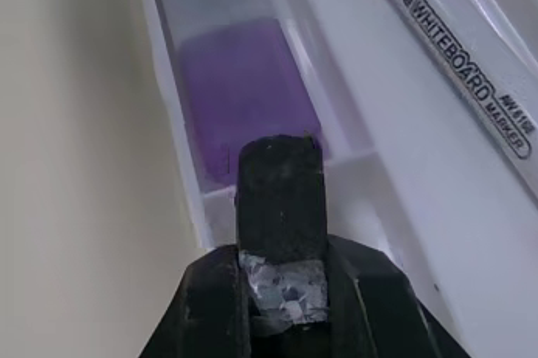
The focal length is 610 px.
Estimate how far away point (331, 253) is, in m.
0.091
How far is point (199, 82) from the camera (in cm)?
15.0
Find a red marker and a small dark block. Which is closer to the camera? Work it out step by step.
Red marker: at (464, 58), depth ≈ 14.7 cm
Small dark block: at (281, 202), depth ≈ 9.9 cm
Depths: 9.9 < 14.7
Closer: small dark block
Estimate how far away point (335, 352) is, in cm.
8.1
